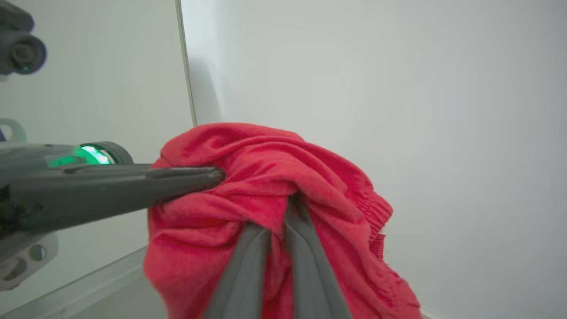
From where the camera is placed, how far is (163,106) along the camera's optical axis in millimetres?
553

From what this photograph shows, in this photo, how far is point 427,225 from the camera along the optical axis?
48.3cm

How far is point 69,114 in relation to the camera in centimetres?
41.9

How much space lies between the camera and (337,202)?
0.088 m

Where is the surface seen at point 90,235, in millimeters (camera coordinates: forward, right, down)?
(526, -484, 146)

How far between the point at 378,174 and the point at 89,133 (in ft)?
2.214

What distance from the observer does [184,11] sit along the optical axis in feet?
2.791

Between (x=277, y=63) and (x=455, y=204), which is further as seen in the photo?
(x=277, y=63)

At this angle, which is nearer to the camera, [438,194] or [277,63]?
[438,194]

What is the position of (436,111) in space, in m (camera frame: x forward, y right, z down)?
(0.402, 0.300, -0.128)

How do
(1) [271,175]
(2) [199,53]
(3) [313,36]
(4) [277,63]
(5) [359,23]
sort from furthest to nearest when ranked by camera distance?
(2) [199,53] → (4) [277,63] → (3) [313,36] → (5) [359,23] → (1) [271,175]

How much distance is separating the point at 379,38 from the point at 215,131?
476mm

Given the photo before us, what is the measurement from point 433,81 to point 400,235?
14.22 inches

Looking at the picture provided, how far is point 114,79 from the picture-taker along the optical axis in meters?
0.479

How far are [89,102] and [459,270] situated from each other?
0.897 meters

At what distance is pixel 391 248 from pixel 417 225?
0.347 ft

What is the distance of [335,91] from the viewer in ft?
1.743

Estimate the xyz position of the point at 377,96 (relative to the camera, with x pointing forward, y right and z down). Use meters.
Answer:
(0.468, 0.213, -0.181)

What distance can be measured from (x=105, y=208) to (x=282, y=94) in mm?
632

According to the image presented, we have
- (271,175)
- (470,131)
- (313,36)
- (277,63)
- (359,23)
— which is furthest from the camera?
(277,63)

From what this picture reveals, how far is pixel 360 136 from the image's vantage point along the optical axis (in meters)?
0.525

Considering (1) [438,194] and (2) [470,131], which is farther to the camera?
(1) [438,194]

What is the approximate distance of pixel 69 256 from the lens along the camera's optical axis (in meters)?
0.510
